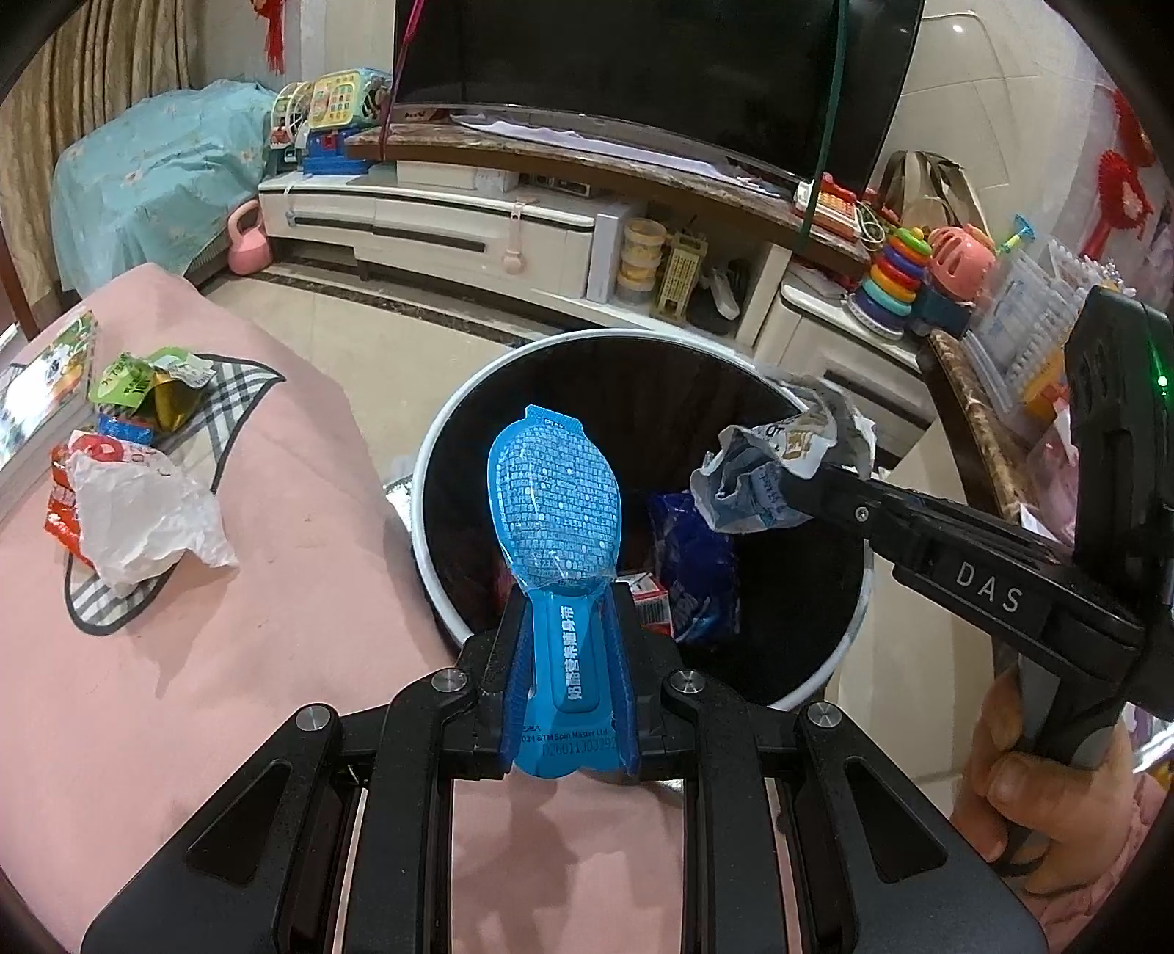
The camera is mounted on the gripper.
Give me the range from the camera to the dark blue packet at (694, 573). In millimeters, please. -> 247 millimeters
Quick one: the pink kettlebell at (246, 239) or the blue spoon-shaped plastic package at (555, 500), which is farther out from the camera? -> the pink kettlebell
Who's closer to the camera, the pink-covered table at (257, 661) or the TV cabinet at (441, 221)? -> the pink-covered table
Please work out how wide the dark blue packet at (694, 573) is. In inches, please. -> 1.9 inches
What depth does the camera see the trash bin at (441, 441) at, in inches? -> 7.3 inches
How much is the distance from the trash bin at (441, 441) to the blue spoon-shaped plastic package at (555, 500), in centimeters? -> 8.5 centimeters
